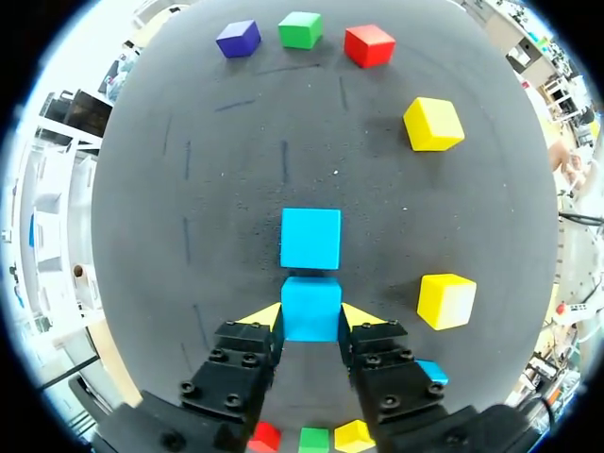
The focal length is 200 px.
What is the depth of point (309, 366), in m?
0.130
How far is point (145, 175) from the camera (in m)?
0.138
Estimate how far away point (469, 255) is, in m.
0.120
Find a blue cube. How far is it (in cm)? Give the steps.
Pixel: (311, 299)
Endpoints: (282, 309), (340, 309)
Apparent span = 340 − 282 = 58 px
True span ≈ 3.0 cm
Depth = focal length × true span / apparent span = 200 × 3.0 / 58 = 10.3 cm
